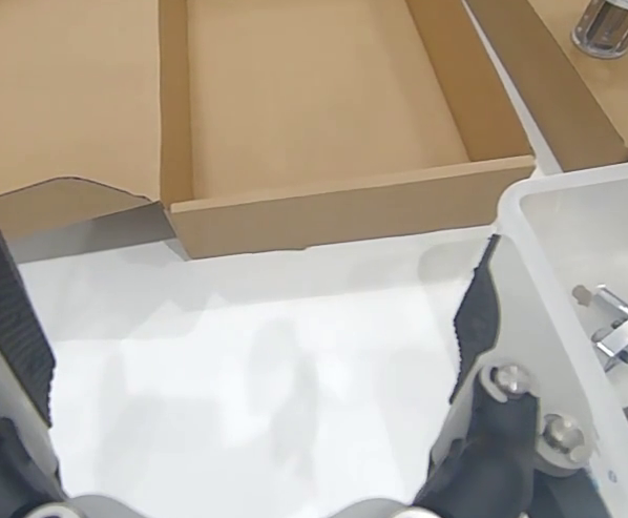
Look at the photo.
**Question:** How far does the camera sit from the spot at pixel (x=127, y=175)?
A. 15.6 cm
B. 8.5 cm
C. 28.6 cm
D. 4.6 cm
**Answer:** C

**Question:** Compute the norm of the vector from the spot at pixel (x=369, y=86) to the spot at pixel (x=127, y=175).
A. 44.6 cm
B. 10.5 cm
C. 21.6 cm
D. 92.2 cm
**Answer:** C

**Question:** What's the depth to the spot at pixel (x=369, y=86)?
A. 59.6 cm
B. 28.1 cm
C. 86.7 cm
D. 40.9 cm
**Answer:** D

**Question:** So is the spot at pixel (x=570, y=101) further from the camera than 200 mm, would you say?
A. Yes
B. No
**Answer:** A

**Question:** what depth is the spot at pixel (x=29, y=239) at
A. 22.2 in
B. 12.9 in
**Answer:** B

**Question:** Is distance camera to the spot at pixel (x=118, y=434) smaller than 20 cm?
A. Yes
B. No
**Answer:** B

